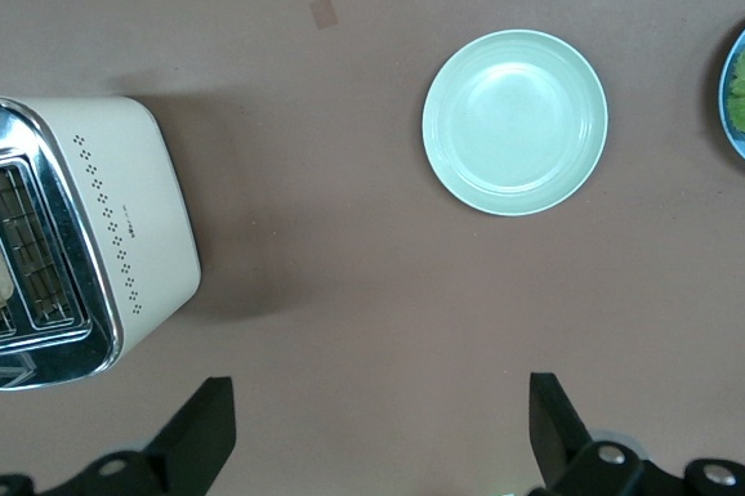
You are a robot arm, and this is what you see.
Projected onto the approach axis, the distance from the fingertips to the toaster comes to 25.1 cm.
The plate at [517, 104] is positioned to the gripper's right.
Depth-wise, along the approach, the plate at [517, 104] lies in front of the fingers by 39.6 cm.
Relative to the end effector, the toaster falls on the left.
